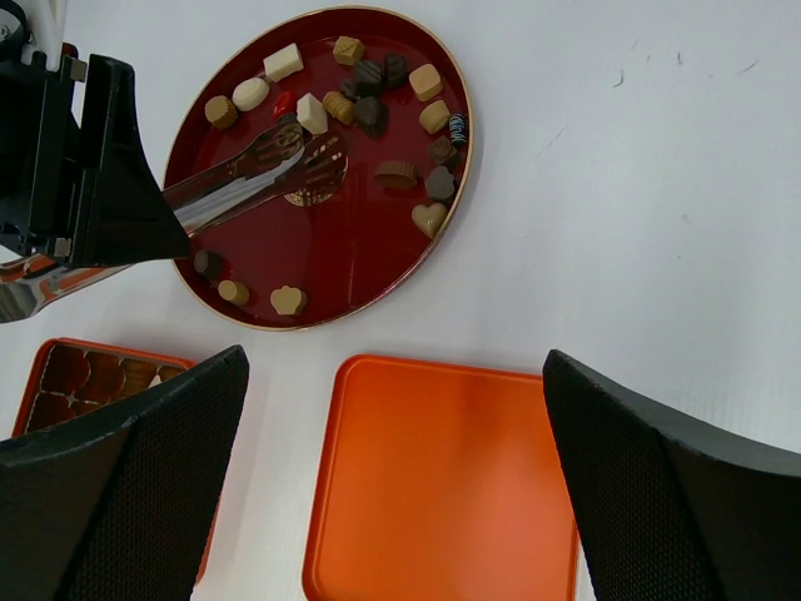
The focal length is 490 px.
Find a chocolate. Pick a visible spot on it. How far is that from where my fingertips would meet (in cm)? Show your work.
Where the fingertips would meet: pixel (393, 359), depth ~ 14.9 cm
Chocolate: pixel (371, 113), depth ~ 41.3 cm
Forward = object depth - fingertip depth = 41.3 - 14.9 = 26.4 cm
Right of the fingertips ~ -2.4 cm
Down from the fingertips ~ -17.6 cm
Distance = sqrt(forward**2 + right**2 + down**2) = sqrt(26.4**2 + (-2.4)**2 + (-17.6)**2) = 31.8 cm
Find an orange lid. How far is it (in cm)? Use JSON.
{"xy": [443, 501], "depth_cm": 34.1}
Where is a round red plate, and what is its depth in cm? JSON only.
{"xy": [346, 249], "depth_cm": 40.9}
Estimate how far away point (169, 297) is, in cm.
46.8
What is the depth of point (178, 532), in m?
0.103
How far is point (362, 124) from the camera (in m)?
0.420
